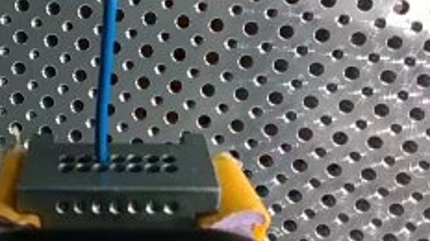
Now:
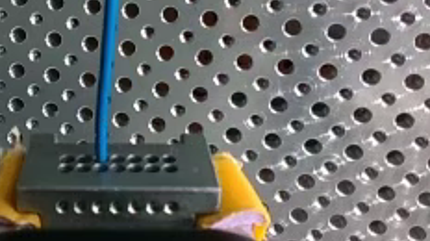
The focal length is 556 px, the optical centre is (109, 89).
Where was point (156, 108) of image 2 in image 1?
hidden
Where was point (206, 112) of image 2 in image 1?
hidden
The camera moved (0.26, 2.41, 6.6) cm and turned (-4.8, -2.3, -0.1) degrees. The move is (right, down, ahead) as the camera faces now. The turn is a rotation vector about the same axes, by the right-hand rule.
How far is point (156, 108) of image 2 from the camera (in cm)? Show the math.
In image 1: hidden, so can't triangulate
Depth by eye ~ 29.9 cm
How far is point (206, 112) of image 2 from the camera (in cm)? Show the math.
In image 1: hidden, so can't triangulate
Depth by eye ~ 29.4 cm
